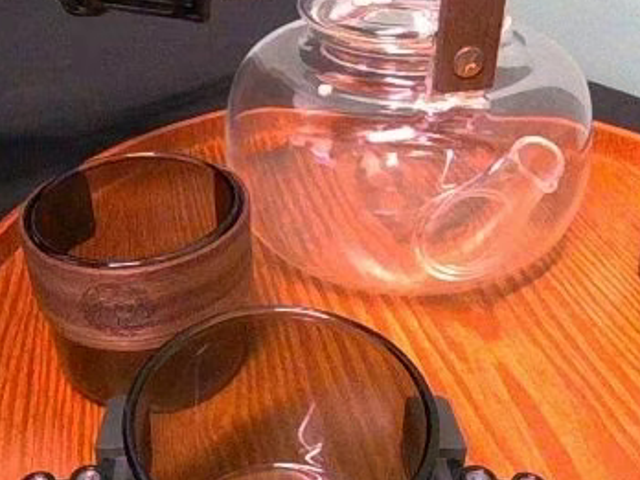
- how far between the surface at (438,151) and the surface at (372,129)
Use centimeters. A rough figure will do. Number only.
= 2
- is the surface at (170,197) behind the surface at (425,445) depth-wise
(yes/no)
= yes
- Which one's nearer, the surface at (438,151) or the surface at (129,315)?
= surface at (129,315)
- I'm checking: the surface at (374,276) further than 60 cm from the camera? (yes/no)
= no
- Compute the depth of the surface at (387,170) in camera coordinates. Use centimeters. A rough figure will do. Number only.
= 24
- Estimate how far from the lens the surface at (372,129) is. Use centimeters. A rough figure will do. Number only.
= 24
